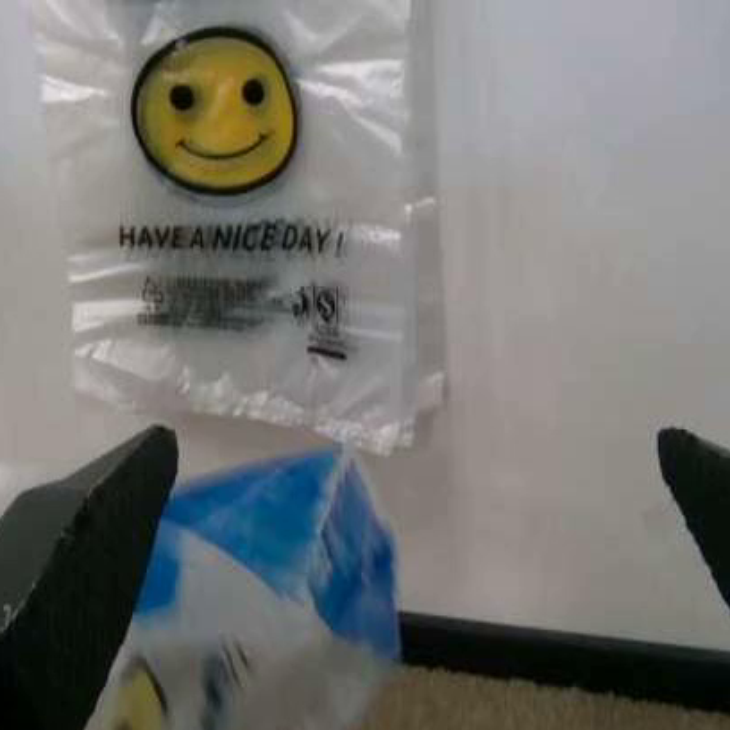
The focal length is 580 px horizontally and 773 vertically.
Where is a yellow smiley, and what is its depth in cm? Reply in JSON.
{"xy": [212, 102], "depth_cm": 43.3}
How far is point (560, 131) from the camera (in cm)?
40.0
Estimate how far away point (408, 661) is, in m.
0.596
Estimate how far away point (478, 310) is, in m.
0.459
